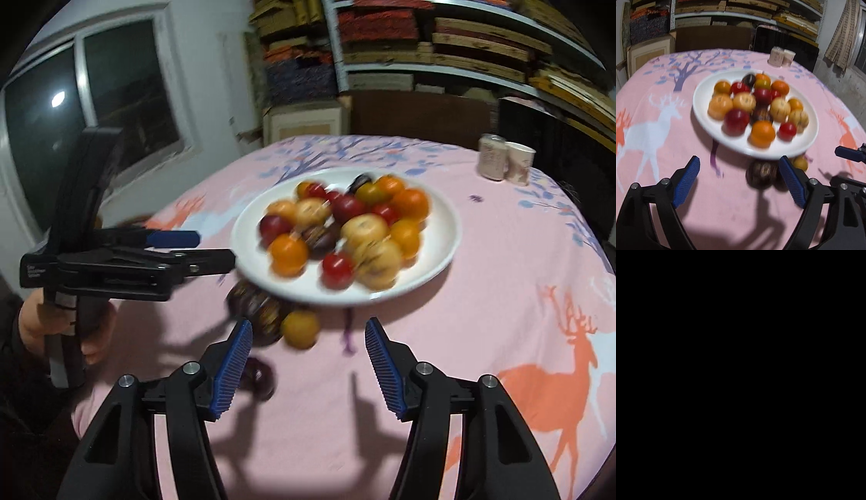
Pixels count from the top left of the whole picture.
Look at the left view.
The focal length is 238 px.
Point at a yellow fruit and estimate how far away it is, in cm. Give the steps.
Position in the image: (301, 328)
Endpoints: (300, 309), (300, 350)
Size in the image = 350 − 309 = 41 px
True size ≈ 3.2 cm
Depth = focal length × true size / size in the image = 238 × 3.2 / 41 = 18.6 cm
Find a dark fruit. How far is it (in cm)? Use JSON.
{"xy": [256, 307], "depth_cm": 17.9}
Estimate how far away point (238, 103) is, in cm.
133.2
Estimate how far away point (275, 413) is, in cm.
14.1
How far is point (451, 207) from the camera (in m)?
0.24
